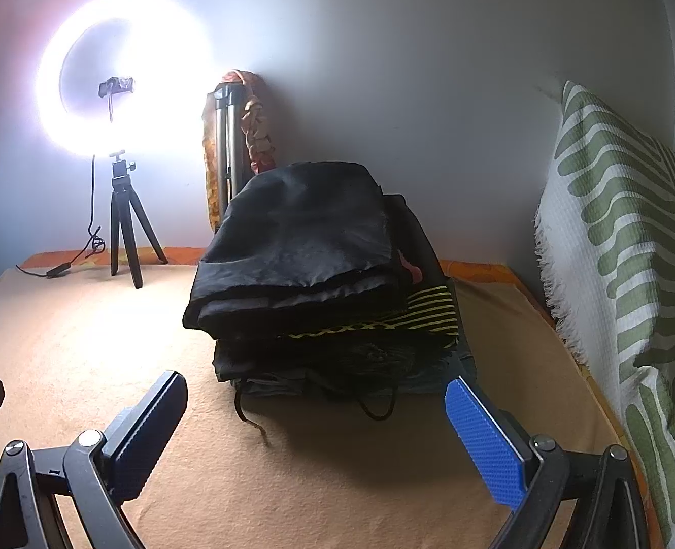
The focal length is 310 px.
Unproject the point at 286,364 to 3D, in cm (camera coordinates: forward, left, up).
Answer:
(26.3, 4.3, -7.7)

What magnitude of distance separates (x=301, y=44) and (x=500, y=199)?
451 mm

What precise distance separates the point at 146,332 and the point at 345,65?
49.6cm

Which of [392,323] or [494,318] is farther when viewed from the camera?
[494,318]

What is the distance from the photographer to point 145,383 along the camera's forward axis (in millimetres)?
292

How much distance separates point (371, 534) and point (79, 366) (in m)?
0.376

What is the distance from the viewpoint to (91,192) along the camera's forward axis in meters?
0.446

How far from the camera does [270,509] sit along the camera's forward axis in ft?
0.656

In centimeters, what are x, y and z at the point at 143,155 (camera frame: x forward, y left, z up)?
(45.4, 33.6, 21.3)

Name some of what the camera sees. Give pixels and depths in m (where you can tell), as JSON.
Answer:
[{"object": "tan blanket-covered bed", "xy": [260, 512], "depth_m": 0.197}, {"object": "green-and-white patterned cushion", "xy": [626, 274]}]

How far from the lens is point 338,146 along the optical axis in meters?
0.499

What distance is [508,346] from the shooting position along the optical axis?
1.284ft

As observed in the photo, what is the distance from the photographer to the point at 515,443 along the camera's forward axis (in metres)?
0.067

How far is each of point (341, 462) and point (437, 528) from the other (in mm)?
107

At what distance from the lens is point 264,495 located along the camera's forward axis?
0.210 meters

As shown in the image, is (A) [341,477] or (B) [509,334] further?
(B) [509,334]

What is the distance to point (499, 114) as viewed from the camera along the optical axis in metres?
0.461
